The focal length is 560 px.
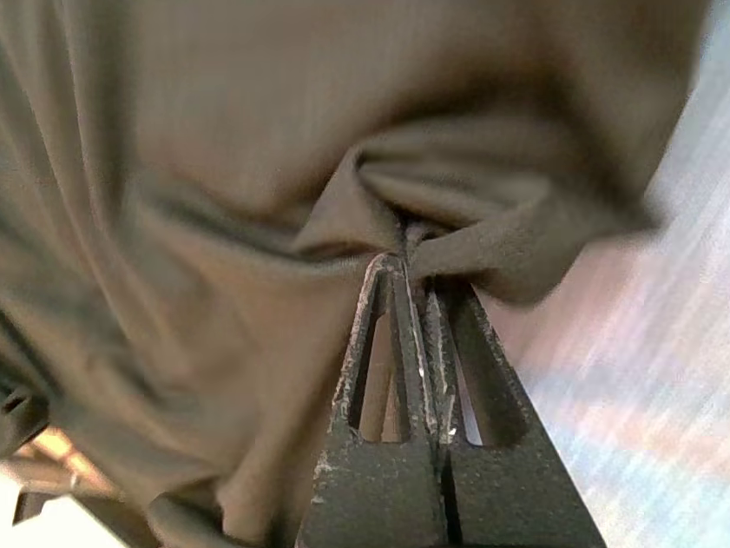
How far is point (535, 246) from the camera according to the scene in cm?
11.5

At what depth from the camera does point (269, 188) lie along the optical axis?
0.160 meters

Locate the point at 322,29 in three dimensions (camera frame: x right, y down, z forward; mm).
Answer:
(-10, -60, 136)

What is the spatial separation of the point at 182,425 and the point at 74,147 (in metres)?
0.117

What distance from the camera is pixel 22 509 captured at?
0.528m

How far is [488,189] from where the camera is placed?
121mm

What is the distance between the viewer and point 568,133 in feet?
0.391

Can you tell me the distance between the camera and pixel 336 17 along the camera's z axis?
0.132 m

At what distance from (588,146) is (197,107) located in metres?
0.111

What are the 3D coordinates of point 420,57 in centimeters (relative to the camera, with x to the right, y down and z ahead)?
(1.2, -4.8, 12.3)

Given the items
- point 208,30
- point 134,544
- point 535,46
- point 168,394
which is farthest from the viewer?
point 134,544

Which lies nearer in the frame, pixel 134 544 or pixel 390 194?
pixel 390 194

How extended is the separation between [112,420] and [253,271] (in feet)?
0.500

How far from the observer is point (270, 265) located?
0.163 meters

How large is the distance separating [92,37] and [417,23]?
0.357 feet

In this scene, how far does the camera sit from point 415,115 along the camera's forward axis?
130 mm

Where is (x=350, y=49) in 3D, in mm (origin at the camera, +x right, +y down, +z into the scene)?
(-4, -54, 132)

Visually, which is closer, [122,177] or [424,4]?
[424,4]

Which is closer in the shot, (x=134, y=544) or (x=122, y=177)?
(x=122, y=177)

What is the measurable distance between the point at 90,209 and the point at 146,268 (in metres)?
0.033

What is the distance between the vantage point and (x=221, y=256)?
17.3 centimetres

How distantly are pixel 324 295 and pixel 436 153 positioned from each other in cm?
5.2

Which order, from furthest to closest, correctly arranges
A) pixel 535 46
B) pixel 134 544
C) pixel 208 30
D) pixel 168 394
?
1. pixel 134 544
2. pixel 168 394
3. pixel 208 30
4. pixel 535 46
